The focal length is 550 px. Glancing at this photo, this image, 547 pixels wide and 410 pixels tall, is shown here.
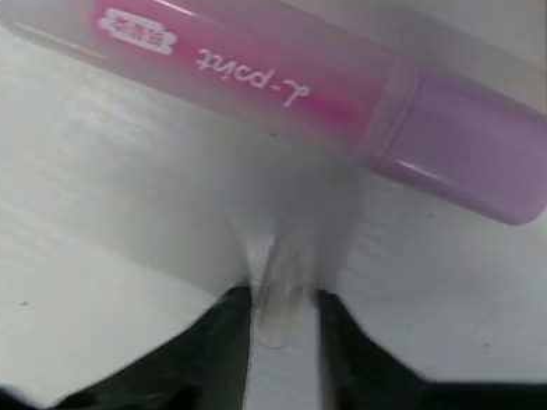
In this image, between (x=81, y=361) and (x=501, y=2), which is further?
(x=81, y=361)

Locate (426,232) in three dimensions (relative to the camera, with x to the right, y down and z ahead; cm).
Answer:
(3.9, 0.7, 13.9)

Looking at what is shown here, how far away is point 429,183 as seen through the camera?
114mm

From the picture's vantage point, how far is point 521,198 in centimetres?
11.4

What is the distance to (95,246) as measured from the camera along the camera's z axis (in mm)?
140

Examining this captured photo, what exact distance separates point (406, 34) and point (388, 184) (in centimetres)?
3.5

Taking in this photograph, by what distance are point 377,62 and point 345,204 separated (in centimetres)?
4.1

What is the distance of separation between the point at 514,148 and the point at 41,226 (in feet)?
0.363

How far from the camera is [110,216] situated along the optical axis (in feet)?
0.445

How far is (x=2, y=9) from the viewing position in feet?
0.335

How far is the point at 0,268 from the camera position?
144mm

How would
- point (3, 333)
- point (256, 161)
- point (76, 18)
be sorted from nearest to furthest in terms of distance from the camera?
point (76, 18) < point (256, 161) < point (3, 333)

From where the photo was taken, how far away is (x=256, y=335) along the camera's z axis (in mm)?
157

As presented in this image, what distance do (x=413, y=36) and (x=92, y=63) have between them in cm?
6.4

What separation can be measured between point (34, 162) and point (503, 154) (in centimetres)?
10.3

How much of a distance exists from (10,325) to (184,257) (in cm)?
5.5

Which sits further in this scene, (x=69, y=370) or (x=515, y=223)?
(x=69, y=370)

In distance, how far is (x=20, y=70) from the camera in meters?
0.118

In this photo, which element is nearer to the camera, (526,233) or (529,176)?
(529,176)

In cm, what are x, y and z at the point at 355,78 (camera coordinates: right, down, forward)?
(1.5, -2.3, 10.3)

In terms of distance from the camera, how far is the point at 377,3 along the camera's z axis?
11.1 centimetres

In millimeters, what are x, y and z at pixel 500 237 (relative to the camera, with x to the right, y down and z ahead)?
(59, 9, 140)

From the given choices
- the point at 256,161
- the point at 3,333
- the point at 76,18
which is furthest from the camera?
the point at 3,333
